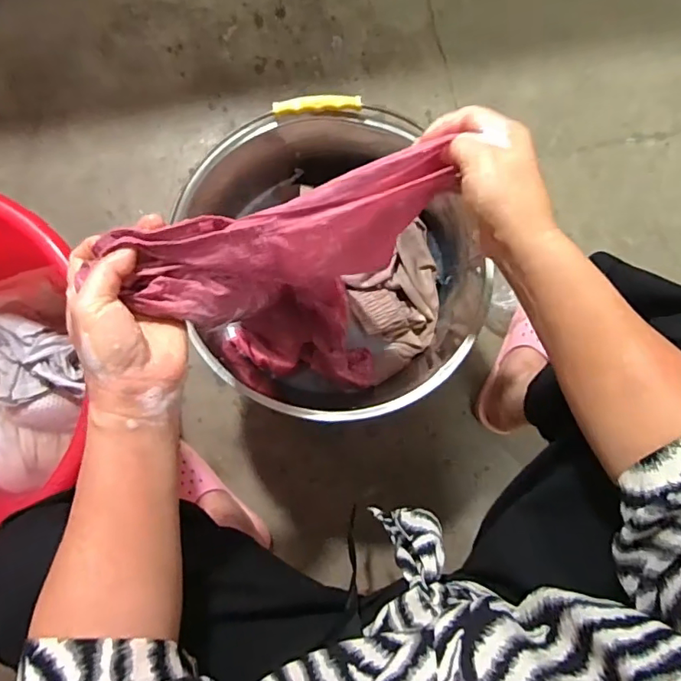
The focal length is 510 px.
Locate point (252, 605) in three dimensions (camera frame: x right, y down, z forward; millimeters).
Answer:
(-76, 231, 444)

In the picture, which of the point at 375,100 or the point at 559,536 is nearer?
the point at 559,536

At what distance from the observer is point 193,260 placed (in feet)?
1.187

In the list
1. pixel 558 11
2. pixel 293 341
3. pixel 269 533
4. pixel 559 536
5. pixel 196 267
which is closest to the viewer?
pixel 196 267

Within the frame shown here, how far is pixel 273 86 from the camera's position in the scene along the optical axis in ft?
2.725

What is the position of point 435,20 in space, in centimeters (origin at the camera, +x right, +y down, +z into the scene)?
(15.7, -52.6, 83.8)

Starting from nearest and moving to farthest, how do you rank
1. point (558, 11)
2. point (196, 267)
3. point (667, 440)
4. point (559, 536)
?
1. point (667, 440)
2. point (196, 267)
3. point (559, 536)
4. point (558, 11)

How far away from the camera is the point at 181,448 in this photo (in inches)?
29.80

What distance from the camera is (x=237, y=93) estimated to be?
0.830 meters

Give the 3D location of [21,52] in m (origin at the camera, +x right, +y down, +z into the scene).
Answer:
(-0.534, -0.483, 0.855)

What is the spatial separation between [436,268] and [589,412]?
328 millimetres

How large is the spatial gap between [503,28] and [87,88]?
26.86 inches

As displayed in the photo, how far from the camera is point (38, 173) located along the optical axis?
800 millimetres

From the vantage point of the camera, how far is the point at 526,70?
847 millimetres

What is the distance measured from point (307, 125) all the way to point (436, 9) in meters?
0.425

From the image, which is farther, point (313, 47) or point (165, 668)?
point (313, 47)

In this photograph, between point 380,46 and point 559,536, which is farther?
point 380,46

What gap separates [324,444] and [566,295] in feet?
1.746

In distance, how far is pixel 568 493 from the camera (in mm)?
436

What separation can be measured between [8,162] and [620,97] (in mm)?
993

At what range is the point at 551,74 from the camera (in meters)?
0.840

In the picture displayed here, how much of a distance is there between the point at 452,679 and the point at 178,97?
852 millimetres

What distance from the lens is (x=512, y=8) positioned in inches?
33.37
